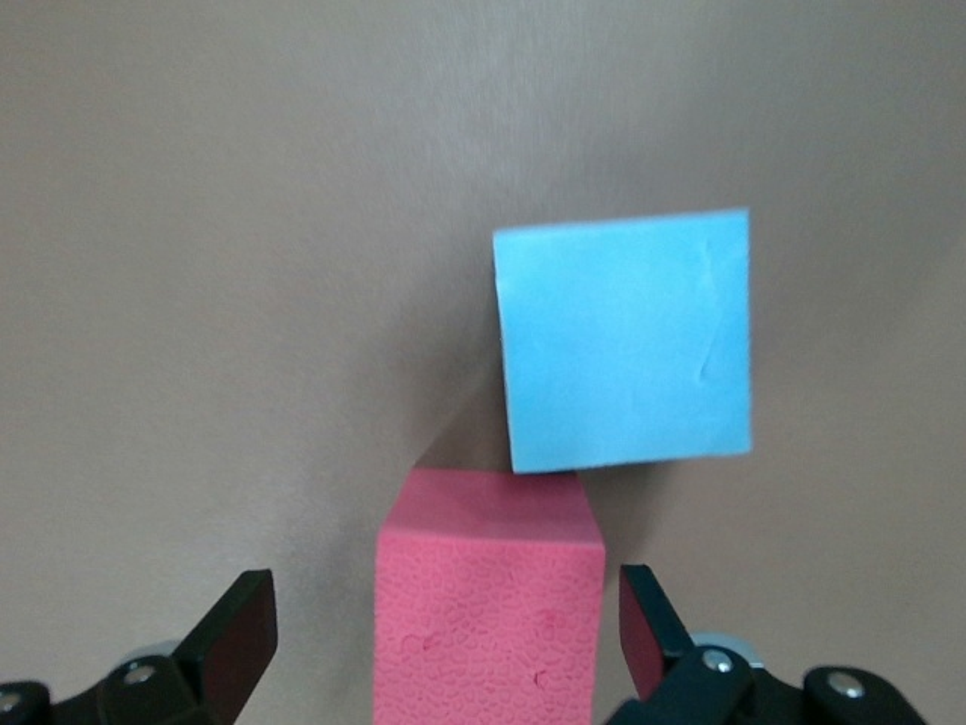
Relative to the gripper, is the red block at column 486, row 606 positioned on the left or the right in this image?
right

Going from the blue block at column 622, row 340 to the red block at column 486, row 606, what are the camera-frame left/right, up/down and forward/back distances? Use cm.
left 3.2 cm / down 7.0 cm / forward 1.5 cm

